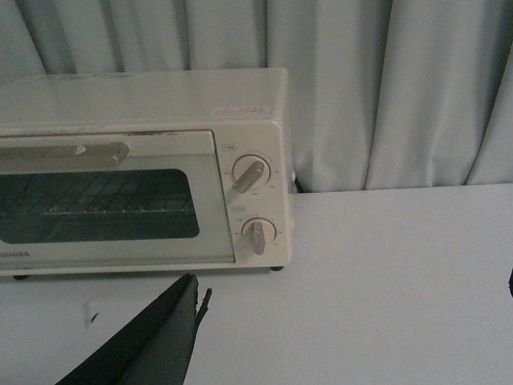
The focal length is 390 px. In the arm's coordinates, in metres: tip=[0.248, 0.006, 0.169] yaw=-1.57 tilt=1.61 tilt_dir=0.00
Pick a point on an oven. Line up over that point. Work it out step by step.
Oven: pixel (142, 171)
Where the gripper would land: below the image
Error right in the image ≈ -0.174 m
Error up in the image ≈ 0.272 m
Image right, in the arm's axes = (cos(yaw), sin(yaw)) = (cos(-1.57), sin(-1.57)) = (0.001, -1.000)
Image up, in the arm's axes = (-sin(yaw), cos(yaw)) = (1.000, 0.001)
Move = error right × image right + error up × image up = -0.174 × (0.001, -1.000) + 0.272 × (1.000, 0.001) = (0.272, 0.174) m
Target = tip + move = (0.248, 0.006) + (0.272, 0.174) = (0.520, 0.180) m
Length of the move = √(0.272² + 0.174²) = 0.323 m
Already lined up (within 0.02 m)? 0.323 ≥ 0.02, so no
